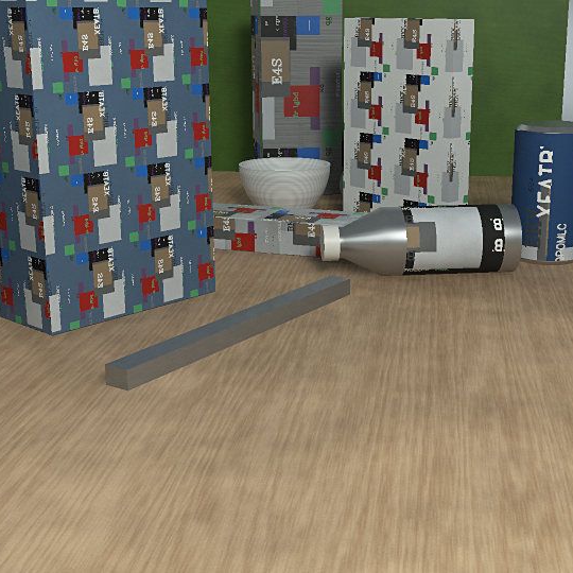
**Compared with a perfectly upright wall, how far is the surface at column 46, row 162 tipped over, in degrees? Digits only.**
0

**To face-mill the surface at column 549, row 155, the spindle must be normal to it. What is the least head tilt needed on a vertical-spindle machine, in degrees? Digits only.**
90

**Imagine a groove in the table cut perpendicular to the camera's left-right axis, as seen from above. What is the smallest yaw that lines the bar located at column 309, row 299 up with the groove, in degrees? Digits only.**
36

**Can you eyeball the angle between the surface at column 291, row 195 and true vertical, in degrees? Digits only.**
24

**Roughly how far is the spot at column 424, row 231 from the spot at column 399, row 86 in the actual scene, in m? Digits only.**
0.217

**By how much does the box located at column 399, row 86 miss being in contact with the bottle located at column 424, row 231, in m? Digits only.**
0.083

